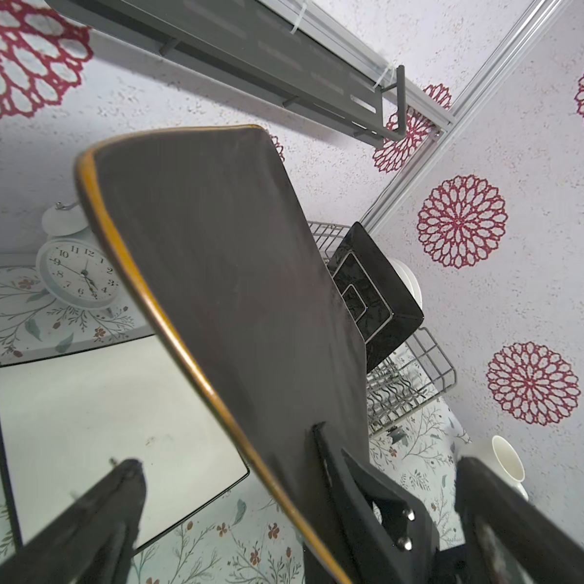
Looking down the gripper's axis, the fingertips are behind the white plate located at (106, 404) by 241 mm.
Compared with the jaws, the white plate located at (106, 404) is off to the left.
